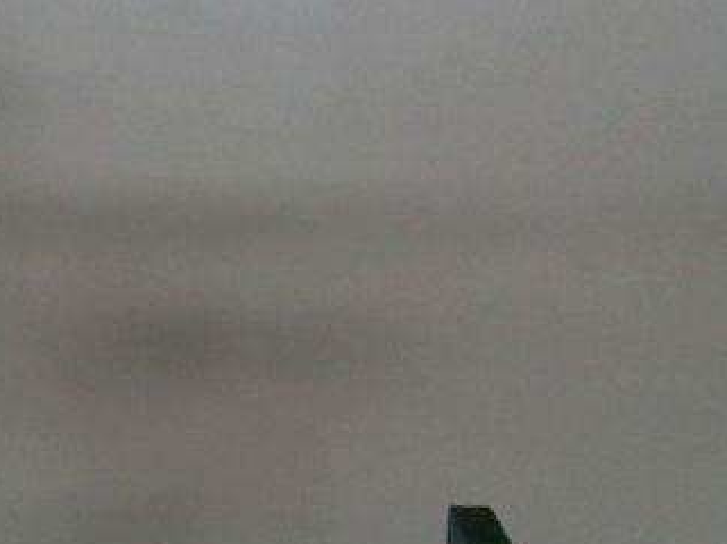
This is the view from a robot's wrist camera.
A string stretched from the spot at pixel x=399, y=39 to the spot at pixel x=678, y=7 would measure 18.0 cm.
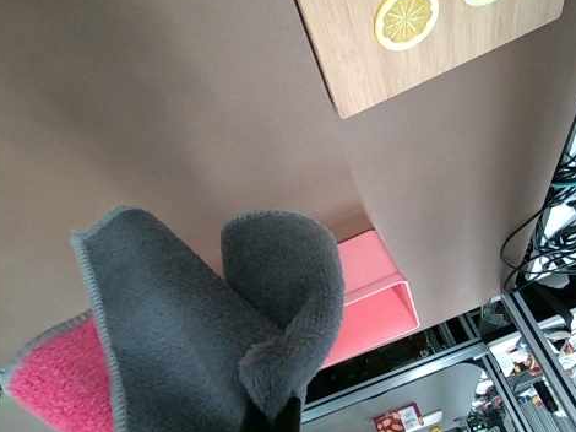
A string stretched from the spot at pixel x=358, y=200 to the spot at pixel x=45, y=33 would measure 41.5 cm.
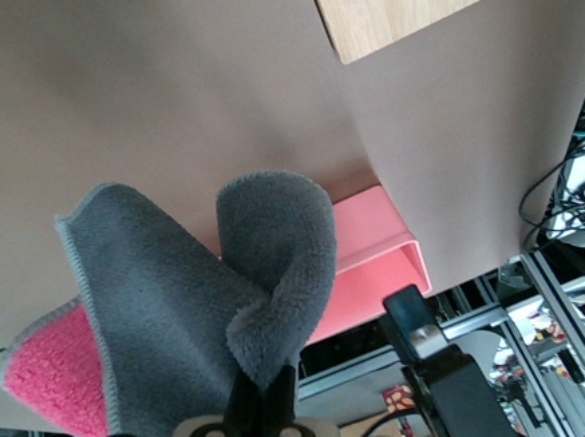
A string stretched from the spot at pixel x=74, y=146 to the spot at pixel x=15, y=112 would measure 6.3 cm.
